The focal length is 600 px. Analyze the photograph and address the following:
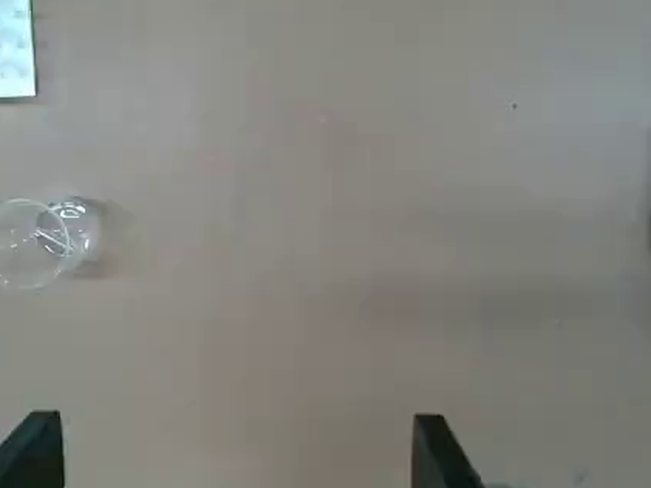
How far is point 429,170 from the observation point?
0.60 metres

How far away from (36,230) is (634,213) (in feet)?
1.98

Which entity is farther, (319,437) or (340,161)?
(319,437)

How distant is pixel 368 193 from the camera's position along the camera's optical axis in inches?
23.80

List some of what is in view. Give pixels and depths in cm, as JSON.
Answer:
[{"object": "thin rod", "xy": [37, 237], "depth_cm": 58.9}]

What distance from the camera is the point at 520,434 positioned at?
651 millimetres

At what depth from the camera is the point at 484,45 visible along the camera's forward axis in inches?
23.22

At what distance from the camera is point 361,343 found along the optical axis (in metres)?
0.63

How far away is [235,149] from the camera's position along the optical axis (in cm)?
59.0

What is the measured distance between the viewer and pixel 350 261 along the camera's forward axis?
0.61 meters

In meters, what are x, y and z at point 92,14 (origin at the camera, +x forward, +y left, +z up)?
(0.562, 0.228, 0.225)

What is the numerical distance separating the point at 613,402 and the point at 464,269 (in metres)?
0.21

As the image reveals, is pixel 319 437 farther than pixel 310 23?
Yes

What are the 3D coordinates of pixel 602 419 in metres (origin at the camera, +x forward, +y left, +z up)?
(0.654, -0.287, -0.183)

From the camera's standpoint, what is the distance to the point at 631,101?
60.6 centimetres

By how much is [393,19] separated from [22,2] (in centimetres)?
36.1

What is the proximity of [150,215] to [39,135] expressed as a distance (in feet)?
0.45
